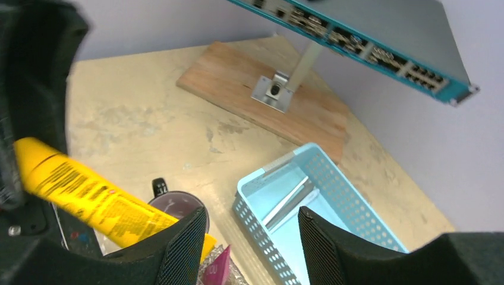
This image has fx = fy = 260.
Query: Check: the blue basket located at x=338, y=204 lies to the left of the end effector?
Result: No
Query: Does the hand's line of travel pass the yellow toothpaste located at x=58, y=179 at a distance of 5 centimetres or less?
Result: No
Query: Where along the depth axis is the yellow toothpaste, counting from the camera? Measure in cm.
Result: 16.4 centimetres
